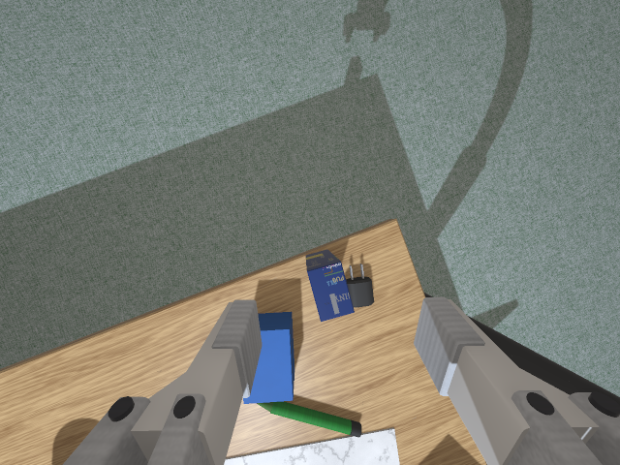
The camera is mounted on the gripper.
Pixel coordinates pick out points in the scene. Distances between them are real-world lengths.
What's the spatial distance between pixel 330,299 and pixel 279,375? Approx. 112 millimeters
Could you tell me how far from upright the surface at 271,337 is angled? Approx. 90°
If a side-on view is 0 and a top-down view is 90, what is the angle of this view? Approx. 88°
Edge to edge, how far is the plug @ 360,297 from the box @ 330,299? Approx. 8 millimeters
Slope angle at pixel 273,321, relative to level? Approx. 90°
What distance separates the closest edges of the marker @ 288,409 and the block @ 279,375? Approx. 27 millimeters
